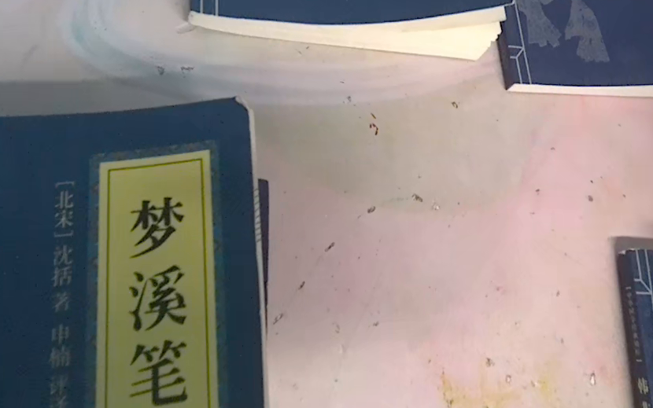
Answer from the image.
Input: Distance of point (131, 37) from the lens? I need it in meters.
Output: 0.213 m.
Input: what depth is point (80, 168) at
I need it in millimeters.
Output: 165 mm.
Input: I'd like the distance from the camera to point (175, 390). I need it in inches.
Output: 6.0 in.
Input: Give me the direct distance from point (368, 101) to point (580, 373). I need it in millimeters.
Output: 144 mm.
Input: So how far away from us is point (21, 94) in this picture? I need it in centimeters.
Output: 20.2 cm.
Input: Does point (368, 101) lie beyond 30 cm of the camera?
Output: Nope.
